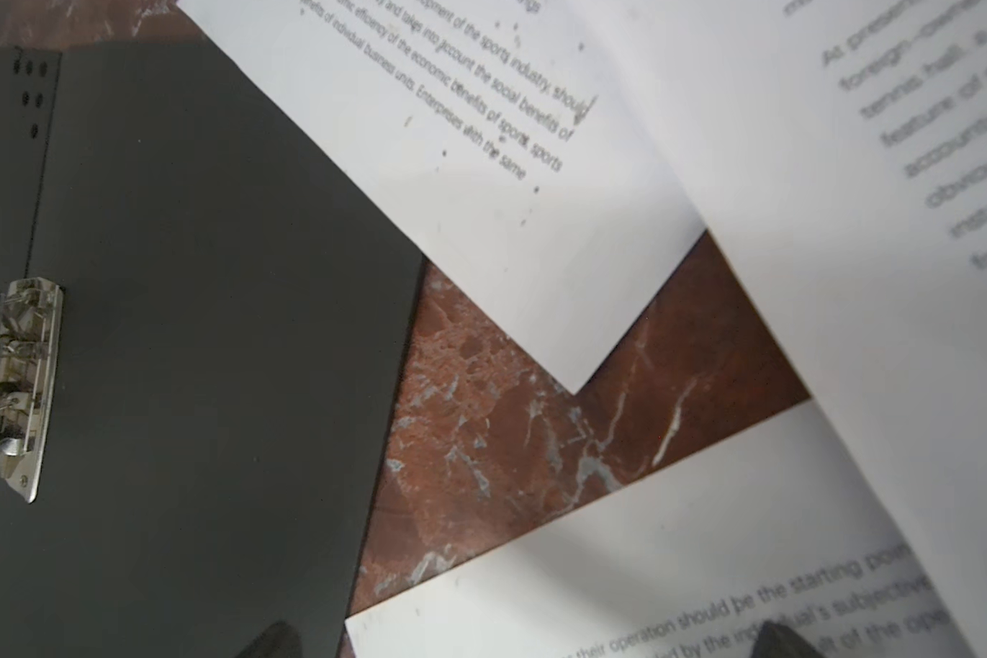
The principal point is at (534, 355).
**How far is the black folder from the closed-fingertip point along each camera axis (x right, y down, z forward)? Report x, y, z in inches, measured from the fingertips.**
-6.7, -5.0, 4.6

